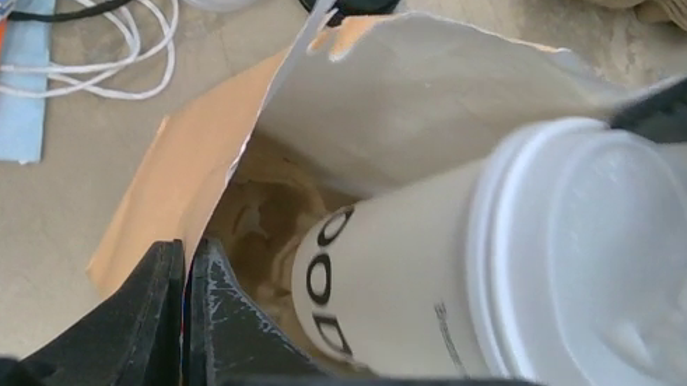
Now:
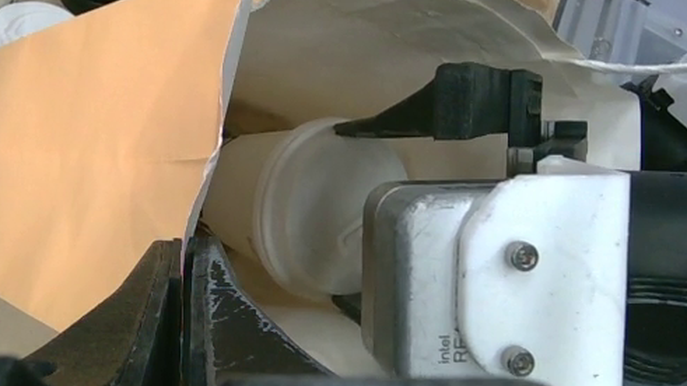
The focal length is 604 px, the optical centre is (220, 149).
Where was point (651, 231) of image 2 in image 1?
out of view
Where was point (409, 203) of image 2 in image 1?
moved
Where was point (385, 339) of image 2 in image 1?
moved
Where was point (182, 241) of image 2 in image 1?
on the gripper
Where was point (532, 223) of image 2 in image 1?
out of view
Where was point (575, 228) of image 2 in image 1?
out of view
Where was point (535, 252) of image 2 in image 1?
out of view
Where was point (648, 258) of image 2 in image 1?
out of view
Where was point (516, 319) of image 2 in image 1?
out of view
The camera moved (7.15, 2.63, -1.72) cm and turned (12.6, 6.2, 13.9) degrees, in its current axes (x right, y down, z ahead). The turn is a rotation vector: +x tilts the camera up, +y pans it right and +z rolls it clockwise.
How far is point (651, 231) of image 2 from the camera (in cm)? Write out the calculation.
Match in image 1: out of view, so can't triangulate
Depth ≈ 16.1 cm
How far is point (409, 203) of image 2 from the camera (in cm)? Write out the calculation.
Match in image 1: it moved, so can't triangulate
Depth ≈ 11.4 cm
